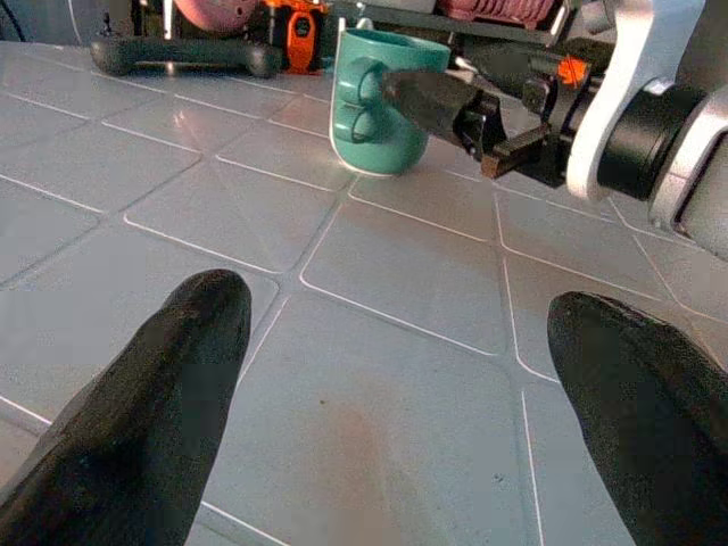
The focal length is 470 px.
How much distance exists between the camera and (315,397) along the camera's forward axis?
0.168 m

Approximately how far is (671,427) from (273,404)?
12.5cm

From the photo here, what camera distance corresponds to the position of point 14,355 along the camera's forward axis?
0.525 feet

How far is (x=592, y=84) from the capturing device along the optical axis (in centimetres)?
20.4

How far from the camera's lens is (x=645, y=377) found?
0.071 m

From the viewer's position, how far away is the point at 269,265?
231mm

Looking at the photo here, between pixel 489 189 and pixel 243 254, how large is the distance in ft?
0.712

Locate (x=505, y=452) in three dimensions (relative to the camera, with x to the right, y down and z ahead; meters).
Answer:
(0.049, 0.063, 0.162)

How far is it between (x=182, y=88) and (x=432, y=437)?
0.438 meters

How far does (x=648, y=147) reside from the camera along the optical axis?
7.30 inches

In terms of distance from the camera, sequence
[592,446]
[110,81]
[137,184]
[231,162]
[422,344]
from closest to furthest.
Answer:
[592,446] → [422,344] → [137,184] → [231,162] → [110,81]

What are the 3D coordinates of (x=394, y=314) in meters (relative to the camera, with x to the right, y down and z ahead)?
(0.013, 0.019, 0.216)

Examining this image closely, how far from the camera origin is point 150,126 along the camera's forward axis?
14.16 inches

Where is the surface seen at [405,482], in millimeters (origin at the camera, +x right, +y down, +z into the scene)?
(12, 66, 146)

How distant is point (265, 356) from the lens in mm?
180

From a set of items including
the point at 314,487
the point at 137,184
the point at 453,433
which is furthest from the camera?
the point at 137,184

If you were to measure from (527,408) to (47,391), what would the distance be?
6.75 inches

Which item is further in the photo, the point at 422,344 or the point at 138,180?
the point at 138,180

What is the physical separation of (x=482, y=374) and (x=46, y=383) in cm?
16.1

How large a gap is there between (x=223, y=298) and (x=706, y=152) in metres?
0.186

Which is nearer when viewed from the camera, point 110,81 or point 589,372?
point 589,372

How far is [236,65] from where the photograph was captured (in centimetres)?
52.7

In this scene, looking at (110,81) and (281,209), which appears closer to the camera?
(281,209)
